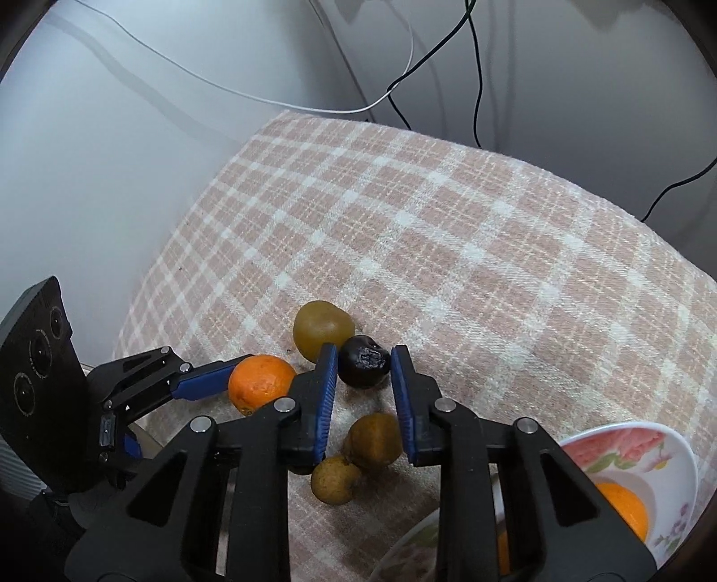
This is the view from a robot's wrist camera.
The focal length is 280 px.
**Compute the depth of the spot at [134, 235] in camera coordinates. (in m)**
0.251 metres

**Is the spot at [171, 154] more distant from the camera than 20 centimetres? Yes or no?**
Yes

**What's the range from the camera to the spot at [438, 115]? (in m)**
0.341 metres

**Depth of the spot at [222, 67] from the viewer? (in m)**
0.225 metres

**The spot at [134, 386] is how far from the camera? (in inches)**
4.5 inches

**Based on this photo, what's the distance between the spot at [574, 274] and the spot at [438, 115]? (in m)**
0.330 metres

